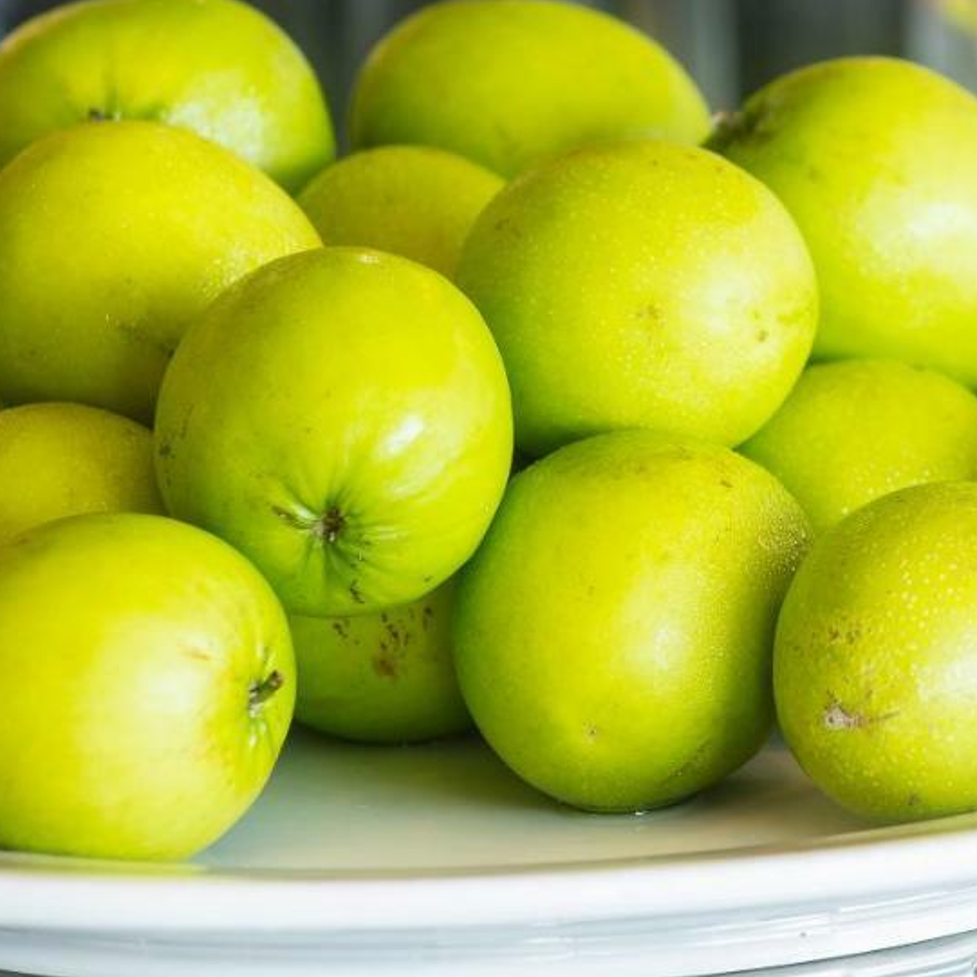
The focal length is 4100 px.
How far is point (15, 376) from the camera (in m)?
0.531
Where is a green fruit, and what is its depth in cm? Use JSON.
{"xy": [143, 80], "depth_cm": 56.4}
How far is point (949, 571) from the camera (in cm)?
48.9
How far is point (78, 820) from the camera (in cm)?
46.3
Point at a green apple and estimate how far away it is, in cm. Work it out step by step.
Position in the image: (625, 620)
Opposite edges: (557, 797), (696, 450)
Apparent size = sqrt((696 - 557)^2 + (797 - 450)^2) = 374 px
True size ≈ 4.5 cm
Depth = focal length * true size / apparent size = 4100 * 4.5 / 374 = 49.3 cm
